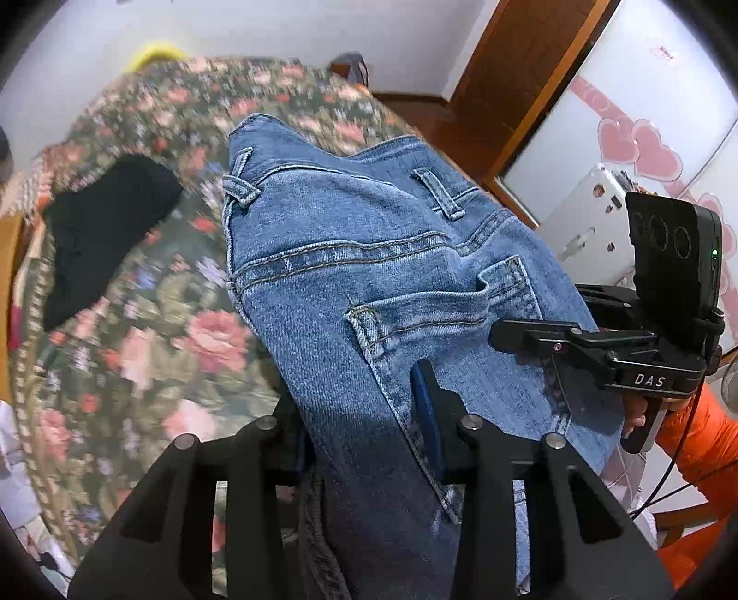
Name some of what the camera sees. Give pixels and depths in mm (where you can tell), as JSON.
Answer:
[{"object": "white appliance", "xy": [594, 226], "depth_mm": 733}, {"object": "black garment", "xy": [97, 231]}, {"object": "floral bedspread", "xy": [152, 351], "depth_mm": 157}]

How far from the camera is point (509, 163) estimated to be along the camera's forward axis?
1252 millimetres

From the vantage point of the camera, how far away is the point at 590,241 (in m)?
0.76

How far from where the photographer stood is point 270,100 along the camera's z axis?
16.49 inches

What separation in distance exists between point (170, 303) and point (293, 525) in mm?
182

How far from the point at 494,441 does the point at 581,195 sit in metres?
1.08

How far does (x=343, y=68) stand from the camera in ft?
2.50

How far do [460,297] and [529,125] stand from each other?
1.41 m

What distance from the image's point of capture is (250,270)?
10.4cm

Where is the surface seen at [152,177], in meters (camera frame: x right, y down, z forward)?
(-0.322, -0.178, 0.299)

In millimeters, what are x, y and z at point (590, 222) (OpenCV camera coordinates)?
(774, -265, 745)

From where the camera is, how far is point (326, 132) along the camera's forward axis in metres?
0.38

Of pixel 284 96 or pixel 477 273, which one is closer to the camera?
pixel 477 273

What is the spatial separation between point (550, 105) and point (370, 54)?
113.1 centimetres

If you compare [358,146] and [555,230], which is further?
[555,230]

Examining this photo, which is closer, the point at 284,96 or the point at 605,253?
the point at 284,96

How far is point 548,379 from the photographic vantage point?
0.14 meters

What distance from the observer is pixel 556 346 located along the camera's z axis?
0.13 metres
